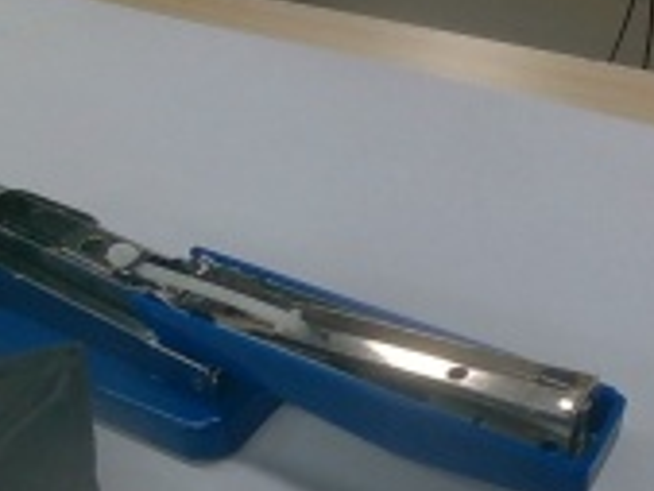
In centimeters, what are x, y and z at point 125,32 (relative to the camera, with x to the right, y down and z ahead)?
(-9.9, -10.5, 43.6)

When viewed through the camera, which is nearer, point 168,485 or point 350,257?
point 168,485

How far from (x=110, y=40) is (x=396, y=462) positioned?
303 millimetres

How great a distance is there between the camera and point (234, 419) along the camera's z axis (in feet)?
0.65

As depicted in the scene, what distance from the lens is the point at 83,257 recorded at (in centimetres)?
21.9

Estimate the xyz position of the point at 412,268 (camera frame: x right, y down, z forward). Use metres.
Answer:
(0.026, 0.007, 0.258)

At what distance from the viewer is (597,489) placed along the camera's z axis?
183 mm

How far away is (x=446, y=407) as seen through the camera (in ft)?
0.53

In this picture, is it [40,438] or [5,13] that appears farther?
[5,13]

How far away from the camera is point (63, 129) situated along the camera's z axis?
1.151 ft

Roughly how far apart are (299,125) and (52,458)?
271 mm

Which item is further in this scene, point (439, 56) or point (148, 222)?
point (439, 56)

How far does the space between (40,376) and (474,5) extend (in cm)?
145.6

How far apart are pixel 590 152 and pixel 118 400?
0.20 m

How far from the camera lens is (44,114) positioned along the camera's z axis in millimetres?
363

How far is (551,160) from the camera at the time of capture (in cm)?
30.8

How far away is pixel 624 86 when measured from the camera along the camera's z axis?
407 mm
